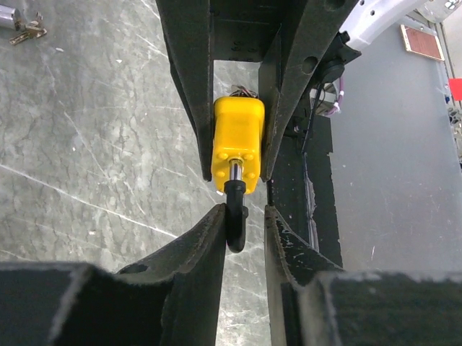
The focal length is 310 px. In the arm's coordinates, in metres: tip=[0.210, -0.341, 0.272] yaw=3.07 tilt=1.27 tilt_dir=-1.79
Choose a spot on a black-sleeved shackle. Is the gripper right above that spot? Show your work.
Black-sleeved shackle: pixel (234, 225)
Spot straight below the gripper: (245, 211)
Offset right in the picture ≈ -0.005 m
Offset up in the picture ≈ -0.007 m
Picture right, in the arm's axes = (cos(yaw), sin(yaw)) = (cos(3.07), sin(3.07)) = (-0.997, 0.072)
Picture up, in the arm's axes = (-sin(yaw), cos(yaw)) = (-0.072, -0.997)
Move = offset right · picture right + offset up · picture up = -0.005 · (-0.997, 0.072) + (-0.007) · (-0.072, -0.997) = (0.005, 0.007) m
New position = tip + move = (0.210, -0.341) + (0.005, 0.007) = (0.215, -0.334) m
Distance to move = √(0.005² + 0.007²) = 0.009 m
Lined up (within 0.02 m)? 0.009 < 0.02, so yes
